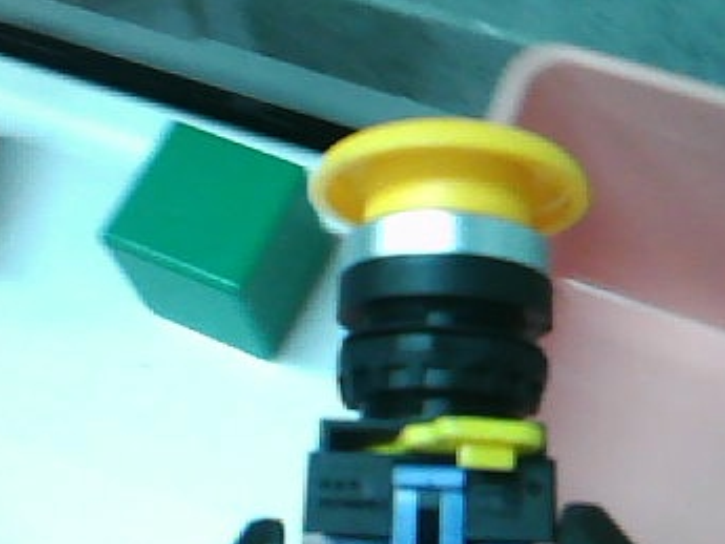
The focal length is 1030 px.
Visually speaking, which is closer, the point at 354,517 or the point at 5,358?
the point at 354,517

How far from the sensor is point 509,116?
253 millimetres

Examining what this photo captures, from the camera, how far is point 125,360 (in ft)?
1.133

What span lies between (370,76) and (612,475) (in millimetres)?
140

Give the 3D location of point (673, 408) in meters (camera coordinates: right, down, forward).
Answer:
(0.096, 0.042, 0.313)

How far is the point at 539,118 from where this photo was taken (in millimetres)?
262

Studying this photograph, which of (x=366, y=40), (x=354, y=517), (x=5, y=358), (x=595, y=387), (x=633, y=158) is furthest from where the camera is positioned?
(x=5, y=358)

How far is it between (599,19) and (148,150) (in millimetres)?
179

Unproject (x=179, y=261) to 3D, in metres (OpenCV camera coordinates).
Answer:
(-0.053, -0.003, 0.304)

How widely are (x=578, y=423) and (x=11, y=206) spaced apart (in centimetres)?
21.3

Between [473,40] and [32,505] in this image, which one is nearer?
[473,40]

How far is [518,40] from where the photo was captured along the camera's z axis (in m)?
0.272

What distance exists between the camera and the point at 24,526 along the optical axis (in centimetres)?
32.2

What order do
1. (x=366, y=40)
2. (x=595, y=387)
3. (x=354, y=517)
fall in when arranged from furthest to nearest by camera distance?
(x=595, y=387)
(x=366, y=40)
(x=354, y=517)

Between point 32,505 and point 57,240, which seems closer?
point 32,505

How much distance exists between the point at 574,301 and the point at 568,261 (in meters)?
0.014

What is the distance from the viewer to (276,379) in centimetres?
33.7

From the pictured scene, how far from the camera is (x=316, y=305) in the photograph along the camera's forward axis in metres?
0.347

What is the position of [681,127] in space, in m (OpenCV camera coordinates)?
(0.079, -0.036, 0.253)

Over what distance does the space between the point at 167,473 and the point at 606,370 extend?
141mm

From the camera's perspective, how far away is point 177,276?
12.09 inches

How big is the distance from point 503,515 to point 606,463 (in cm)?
21.0

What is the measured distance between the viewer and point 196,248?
0.305m
